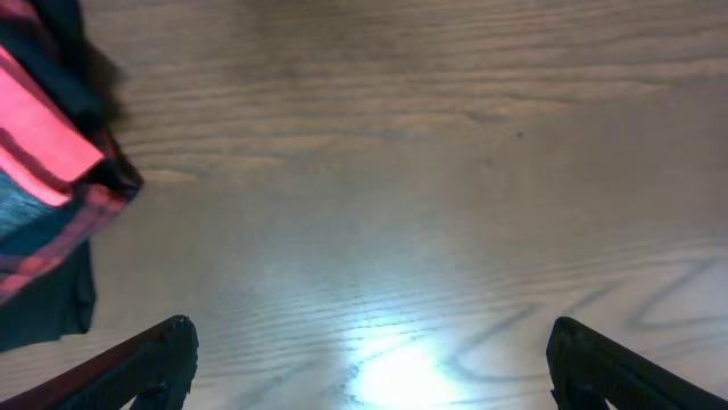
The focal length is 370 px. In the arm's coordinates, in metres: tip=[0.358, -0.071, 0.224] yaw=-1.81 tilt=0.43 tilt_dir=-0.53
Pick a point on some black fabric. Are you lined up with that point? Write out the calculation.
Black fabric: at (47, 312)
Going straight down, the gripper lands at: (331, 230)
Error right in the image ≈ -0.222 m
Error up in the image ≈ -0.062 m
Image right, in the arm's axes = (cos(yaw), sin(yaw)) = (cos(-1.81), sin(-1.81)) = (-0.237, -0.972)
Image up, in the arm's axes = (-sin(yaw), cos(yaw)) = (0.972, -0.237)
Move = error right × image right + error up × image up = -0.222 × (-0.237, -0.972) + (-0.062) × (0.972, -0.237) = (-0.008, 0.230) m
New position = tip + move = (0.358, -0.071) + (-0.008, 0.230) = (0.350, 0.159) m
Distance to move = √((-0.008)² + 0.230²) = 0.230 m
Lined up (within 0.02 m)? 0.230 ≥ 0.02, so no
